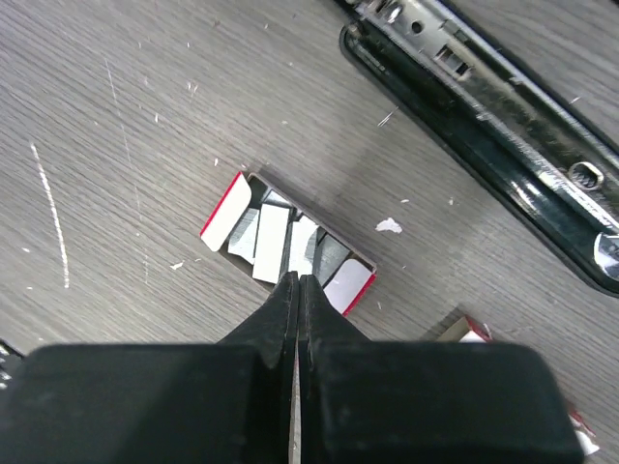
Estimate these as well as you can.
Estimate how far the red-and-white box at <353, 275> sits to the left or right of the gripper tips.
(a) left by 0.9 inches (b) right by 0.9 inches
b
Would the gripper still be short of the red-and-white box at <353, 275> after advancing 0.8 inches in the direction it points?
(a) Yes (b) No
b
